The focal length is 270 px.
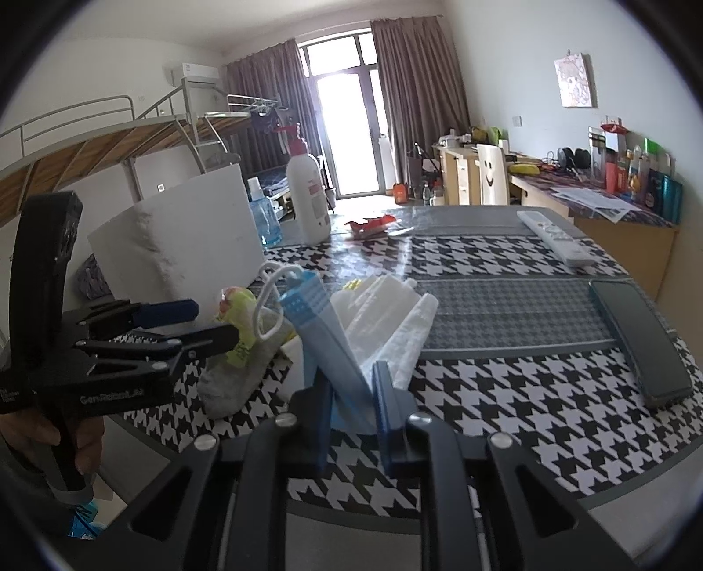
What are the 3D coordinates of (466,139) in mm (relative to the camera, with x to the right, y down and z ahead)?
(1205, -1691, 2288)

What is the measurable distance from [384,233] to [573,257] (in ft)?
0.93

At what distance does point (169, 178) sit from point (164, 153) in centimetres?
32.3

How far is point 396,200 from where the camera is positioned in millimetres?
3268

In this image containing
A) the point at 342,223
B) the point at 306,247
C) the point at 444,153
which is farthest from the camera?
the point at 444,153

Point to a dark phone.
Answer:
(637, 338)

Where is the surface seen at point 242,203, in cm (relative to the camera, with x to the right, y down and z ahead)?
(-14.4, -12.7, 31.9)

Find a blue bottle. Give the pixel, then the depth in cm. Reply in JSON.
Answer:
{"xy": [263, 219], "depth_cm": 45.4}

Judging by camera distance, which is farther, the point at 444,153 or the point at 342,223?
the point at 444,153

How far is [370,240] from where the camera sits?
1.324 ft

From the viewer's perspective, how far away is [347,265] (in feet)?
1.13

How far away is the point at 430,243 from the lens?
14.22 inches

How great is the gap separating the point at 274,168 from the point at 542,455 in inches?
165.45

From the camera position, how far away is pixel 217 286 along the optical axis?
0.938ft

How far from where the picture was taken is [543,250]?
11.79 inches

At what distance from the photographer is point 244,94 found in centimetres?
297.5

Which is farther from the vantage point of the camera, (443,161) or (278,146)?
(278,146)

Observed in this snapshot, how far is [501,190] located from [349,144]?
3.23 meters

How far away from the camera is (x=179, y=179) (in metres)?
2.49
